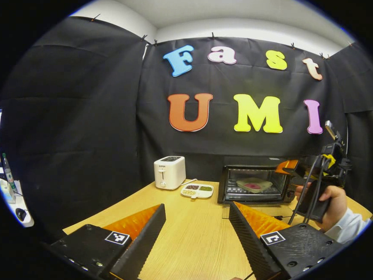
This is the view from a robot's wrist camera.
Operator: Distance from camera: which is greater, the surface at x=268, y=165 or the bench at x=192, y=242?
Robot: The surface at x=268, y=165
Operator: What's the camera's distance to the surface at x=253, y=167?
Robot: 44.2 centimeters
Operator: what depth is the surface at x=208, y=236 at
Robot: 29.2 centimeters
Operator: Work out how far the surface at x=128, y=144 is from the camera's viewpoint.
Robot: 84.5 centimeters
Operator: Quick check: how far is the surface at x=208, y=236 from the bench at x=192, y=242?
Robot: 5.2 centimeters
